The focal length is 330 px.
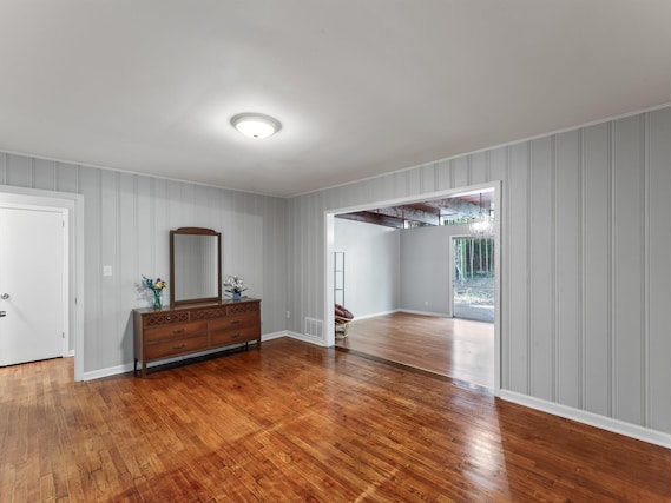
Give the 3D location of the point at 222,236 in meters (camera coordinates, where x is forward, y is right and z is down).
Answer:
(5.15, -1.78, -0.24)

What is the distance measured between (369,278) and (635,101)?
20.5ft

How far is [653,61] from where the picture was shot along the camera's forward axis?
1877 millimetres

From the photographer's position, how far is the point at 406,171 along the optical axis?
4172mm

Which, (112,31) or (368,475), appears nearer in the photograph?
(112,31)

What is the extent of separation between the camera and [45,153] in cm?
349

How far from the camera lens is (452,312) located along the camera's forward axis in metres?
7.96

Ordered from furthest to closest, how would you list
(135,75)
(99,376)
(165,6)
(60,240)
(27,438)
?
(60,240), (99,376), (27,438), (135,75), (165,6)

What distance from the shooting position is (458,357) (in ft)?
15.2

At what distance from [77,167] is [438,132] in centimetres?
407

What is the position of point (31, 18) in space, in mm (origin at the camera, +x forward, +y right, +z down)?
(1532, -1416, -1087)

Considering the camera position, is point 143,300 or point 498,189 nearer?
point 498,189

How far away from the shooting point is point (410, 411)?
298cm

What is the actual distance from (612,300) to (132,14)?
3.71 m

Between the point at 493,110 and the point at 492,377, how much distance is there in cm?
293

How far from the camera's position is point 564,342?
288 cm

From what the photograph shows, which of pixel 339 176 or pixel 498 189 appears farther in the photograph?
pixel 339 176

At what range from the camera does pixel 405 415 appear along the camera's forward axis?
115 inches

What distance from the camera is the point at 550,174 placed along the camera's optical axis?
117 inches

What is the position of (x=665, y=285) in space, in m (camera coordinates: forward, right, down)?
(2.40, 2.46, 0.25)

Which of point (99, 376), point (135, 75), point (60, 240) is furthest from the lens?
point (60, 240)

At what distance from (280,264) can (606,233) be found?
4620mm

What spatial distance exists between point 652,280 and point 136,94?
4.00 meters
